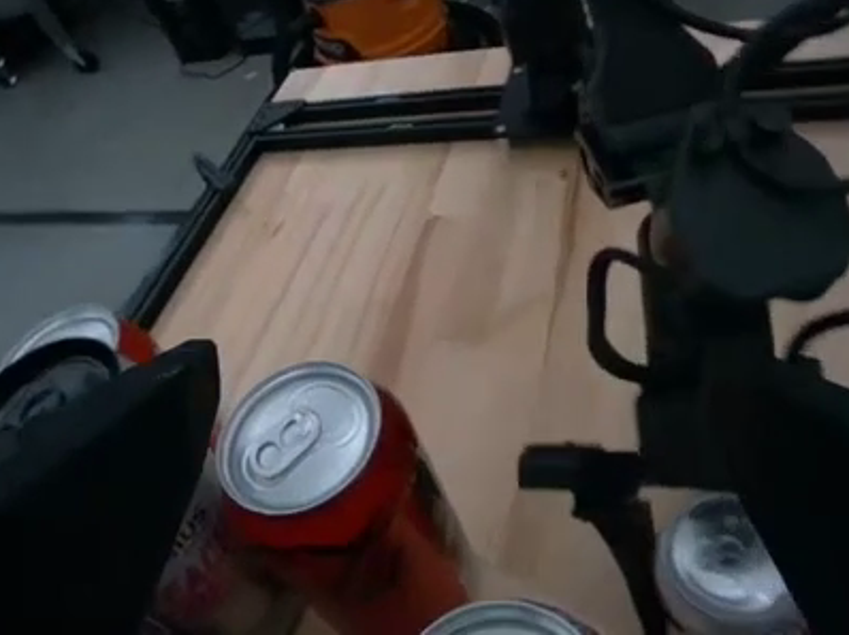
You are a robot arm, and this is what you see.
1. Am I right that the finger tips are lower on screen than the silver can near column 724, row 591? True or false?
False.
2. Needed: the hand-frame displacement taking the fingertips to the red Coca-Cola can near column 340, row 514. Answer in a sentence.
The gripper-frame move from the fingertips to the red Coca-Cola can near column 340, row 514 is 2.8 cm left, 8.1 cm down and 6.3 cm forward.
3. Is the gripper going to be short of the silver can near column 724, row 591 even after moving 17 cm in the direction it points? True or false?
false
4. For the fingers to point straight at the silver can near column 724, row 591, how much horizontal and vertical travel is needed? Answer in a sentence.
In the plane normal to the approach direction, the tool must move to align with the silver can near column 724, row 591 by 12.1 cm right and 16.8 cm down.
